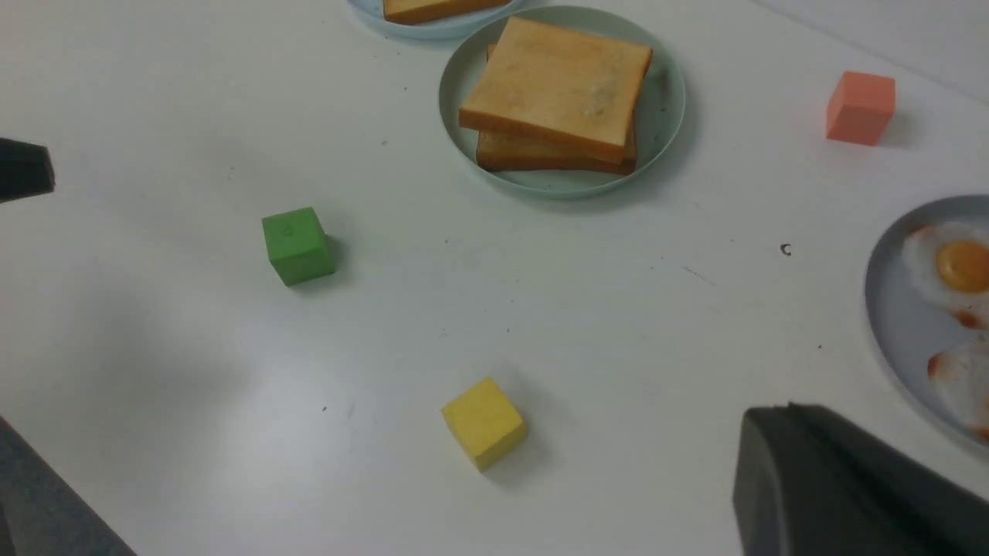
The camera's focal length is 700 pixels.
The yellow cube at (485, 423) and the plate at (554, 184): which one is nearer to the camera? The yellow cube.
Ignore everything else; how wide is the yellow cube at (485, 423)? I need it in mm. 36mm.
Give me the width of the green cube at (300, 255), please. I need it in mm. 38mm.
